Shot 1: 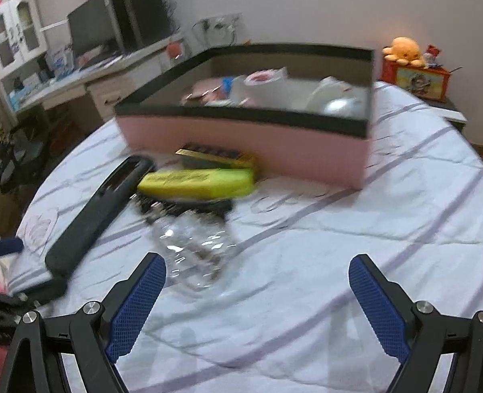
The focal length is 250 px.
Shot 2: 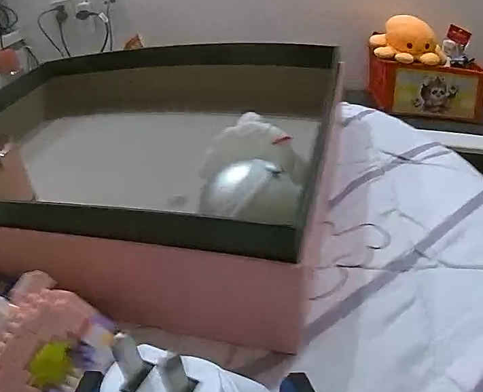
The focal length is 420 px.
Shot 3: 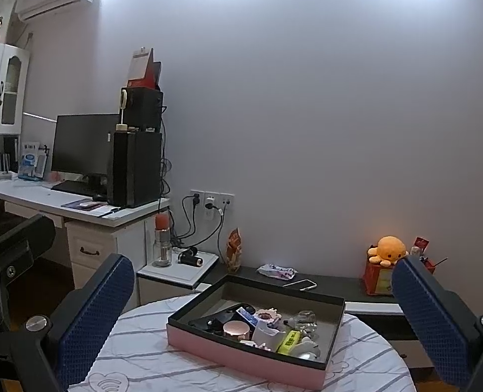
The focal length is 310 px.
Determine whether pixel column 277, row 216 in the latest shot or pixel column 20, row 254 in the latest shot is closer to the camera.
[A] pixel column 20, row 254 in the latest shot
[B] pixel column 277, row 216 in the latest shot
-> A
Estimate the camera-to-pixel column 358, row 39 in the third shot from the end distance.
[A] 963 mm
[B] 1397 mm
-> A
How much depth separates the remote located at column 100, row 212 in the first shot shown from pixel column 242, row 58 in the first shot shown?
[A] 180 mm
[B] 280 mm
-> A
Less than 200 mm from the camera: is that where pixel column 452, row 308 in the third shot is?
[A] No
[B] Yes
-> B
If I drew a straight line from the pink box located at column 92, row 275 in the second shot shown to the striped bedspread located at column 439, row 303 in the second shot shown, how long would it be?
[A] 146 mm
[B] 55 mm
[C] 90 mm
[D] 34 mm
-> A
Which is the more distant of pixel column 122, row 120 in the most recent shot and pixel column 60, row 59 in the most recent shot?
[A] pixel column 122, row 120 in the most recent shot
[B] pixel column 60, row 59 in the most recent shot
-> B
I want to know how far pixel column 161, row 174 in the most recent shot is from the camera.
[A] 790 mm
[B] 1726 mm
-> B
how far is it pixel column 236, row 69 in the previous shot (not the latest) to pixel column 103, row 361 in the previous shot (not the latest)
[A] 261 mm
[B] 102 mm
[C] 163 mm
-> A
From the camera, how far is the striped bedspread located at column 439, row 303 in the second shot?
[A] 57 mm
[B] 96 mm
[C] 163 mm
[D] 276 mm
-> C
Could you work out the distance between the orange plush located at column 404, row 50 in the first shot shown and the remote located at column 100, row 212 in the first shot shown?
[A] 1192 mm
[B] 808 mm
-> A
